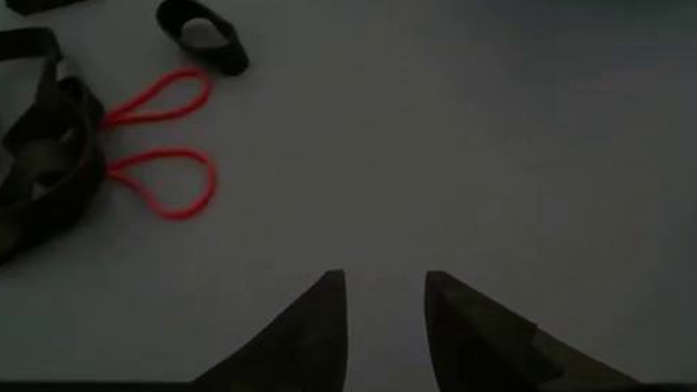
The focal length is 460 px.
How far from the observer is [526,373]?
0.06 meters

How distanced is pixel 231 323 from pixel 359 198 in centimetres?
6.9

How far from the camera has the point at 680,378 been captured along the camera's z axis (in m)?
0.14

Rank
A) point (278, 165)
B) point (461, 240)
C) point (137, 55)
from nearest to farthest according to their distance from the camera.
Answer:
1. point (461, 240)
2. point (278, 165)
3. point (137, 55)

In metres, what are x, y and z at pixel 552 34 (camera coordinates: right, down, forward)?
(0.099, -0.078, 0.224)

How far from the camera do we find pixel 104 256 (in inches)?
7.38

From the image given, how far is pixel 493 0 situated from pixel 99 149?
8.03 inches

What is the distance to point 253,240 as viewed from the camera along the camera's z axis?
18.4 centimetres

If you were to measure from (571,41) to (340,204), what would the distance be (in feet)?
0.45

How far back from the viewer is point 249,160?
20.4cm

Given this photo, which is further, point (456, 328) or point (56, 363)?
point (56, 363)

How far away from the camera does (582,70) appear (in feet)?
0.69

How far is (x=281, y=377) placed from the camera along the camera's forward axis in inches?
2.25

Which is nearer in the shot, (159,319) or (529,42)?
(159,319)

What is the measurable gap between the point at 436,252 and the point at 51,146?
0.16m

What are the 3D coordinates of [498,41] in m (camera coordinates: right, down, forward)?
(0.073, -0.075, 0.225)

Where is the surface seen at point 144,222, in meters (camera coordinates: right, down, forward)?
(-0.087, 0.011, 0.194)

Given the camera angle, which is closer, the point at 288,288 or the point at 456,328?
the point at 456,328

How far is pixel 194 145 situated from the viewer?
0.21 m

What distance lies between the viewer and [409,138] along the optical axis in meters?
0.20

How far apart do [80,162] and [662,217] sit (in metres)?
0.22

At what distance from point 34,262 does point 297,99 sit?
0.13 m

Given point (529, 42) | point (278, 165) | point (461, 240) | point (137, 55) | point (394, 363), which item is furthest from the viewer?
point (137, 55)
